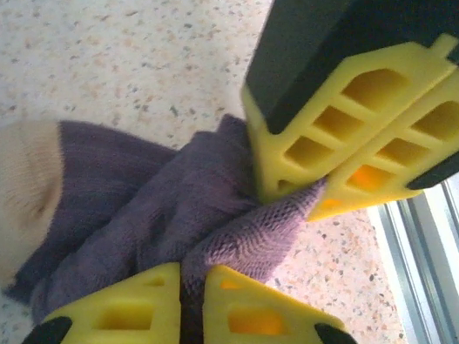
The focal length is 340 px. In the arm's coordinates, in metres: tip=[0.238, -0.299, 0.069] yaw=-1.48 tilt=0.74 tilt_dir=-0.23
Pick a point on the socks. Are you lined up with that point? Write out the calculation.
Socks: at (148, 212)
Spot straight below the gripper: (150, 265)
Error right in the image ≈ -0.008 m
Error up in the image ≈ 0.021 m
Image right, in the arm's axes = (cos(yaw), sin(yaw)) = (cos(-1.48), sin(-1.48)) = (0.091, -0.996)
Image up, in the arm's axes = (-sin(yaw), cos(yaw)) = (0.996, 0.091)
Move = error right × image right + error up × image up = -0.008 × (0.091, -0.996) + 0.021 × (0.996, 0.091) = (0.020, 0.010) m
Target = tip + move = (0.238, -0.299) + (0.020, 0.010) = (0.258, -0.289) m
Distance to move = √(0.020² + 0.010²) = 0.022 m
Lined up (within 0.02 m)? 0.022 ≥ 0.02, so no
